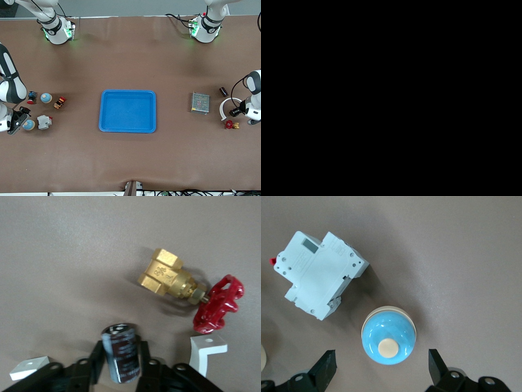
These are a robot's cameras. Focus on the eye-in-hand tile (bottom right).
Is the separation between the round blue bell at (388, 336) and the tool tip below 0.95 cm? nope
